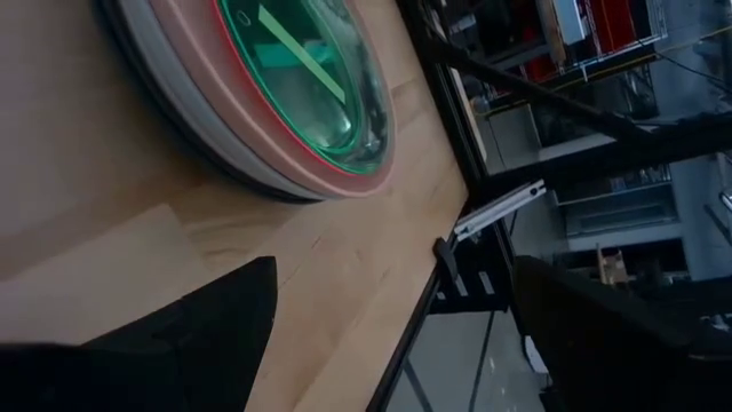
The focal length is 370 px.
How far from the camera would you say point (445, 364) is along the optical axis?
232.2 cm

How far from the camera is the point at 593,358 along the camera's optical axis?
0.075 metres

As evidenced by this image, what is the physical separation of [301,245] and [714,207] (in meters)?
5.658

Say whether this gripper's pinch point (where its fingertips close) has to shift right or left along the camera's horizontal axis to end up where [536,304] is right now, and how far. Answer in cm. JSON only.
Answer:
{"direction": "right", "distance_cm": 3.3}

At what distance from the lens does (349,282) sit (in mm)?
285

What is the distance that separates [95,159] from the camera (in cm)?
15.7

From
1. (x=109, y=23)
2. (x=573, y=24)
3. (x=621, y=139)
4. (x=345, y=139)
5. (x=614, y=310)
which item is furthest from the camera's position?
(x=573, y=24)

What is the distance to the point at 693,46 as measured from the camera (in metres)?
3.574

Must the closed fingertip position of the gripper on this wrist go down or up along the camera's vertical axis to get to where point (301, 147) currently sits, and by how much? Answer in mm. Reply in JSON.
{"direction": "up", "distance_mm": 48}

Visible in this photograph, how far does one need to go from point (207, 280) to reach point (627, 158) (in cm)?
50.7

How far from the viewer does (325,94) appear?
0.739ft

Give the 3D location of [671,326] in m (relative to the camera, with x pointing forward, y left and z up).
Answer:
(0.064, -0.053, -0.020)

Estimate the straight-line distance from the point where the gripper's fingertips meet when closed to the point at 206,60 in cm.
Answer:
10.7

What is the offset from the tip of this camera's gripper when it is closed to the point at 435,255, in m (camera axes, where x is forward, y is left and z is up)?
(0.318, -0.067, -0.034)

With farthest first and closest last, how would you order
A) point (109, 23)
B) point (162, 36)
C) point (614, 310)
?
point (109, 23) → point (162, 36) → point (614, 310)

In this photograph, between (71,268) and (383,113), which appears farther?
(383,113)

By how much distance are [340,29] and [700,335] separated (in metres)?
0.250

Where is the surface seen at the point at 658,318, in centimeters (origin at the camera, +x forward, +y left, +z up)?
(6.7, -5.3, -2.0)

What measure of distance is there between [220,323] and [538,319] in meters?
0.075

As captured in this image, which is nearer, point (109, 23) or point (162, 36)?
point (162, 36)

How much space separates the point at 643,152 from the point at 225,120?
0.505 meters

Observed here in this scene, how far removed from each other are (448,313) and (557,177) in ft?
1.013

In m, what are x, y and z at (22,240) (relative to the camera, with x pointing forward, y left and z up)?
(0.132, 0.125, -0.011)

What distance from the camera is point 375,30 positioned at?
421 millimetres

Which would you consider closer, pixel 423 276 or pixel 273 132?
pixel 273 132

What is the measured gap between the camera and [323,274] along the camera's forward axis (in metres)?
0.261

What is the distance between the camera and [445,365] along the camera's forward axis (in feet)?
7.607
